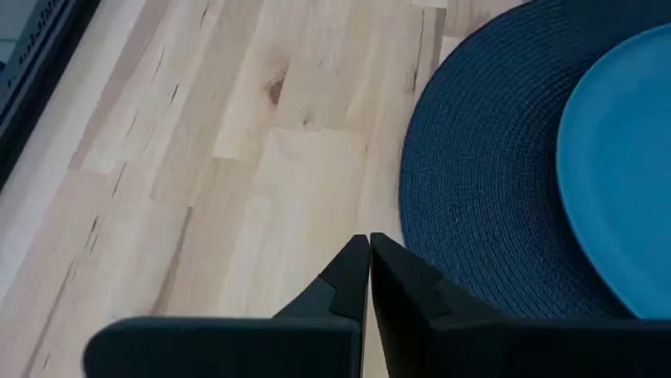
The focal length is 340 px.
From this vantage point, how far off is the spot at column 307, row 232? I need it in centimetres. Tell me briefly.
It's about 26.2 cm away.

The spot at column 3, row 154 from the spot at column 307, row 232, distance? I need it in centimetres. Tell me briefly.
Estimated: 28.7 cm.

Tell me how far into the scene the spot at column 206, row 187 sits, measured from the camera. I need it in centimetres. Tell me briefly.
Depth: 28.2 cm.

How far off is the spot at column 446, row 267 from whoever took this picture? I need it in centimetres. Tell me briefly.
The spot at column 446, row 267 sits about 24.0 cm away.

Would you say the spot at column 3, row 154 or the spot at column 492, row 205 is farther from the camera? Tell me briefly.
The spot at column 3, row 154 is further.

For this image, determine the depth of the spot at column 137, row 30. I need it in centimetres. Tell me briefly.
Around 34.3 cm.

need distance the spot at column 446, row 267 to the spot at column 137, row 30
I need it in centimetres. Tell me briefly.
Roughly 37.0 cm in a straight line.

Any idea how far the spot at column 492, row 205 is from the spot at column 206, row 187? I need it in centimetres. Tell me briefly.
Looks like 22.7 cm.

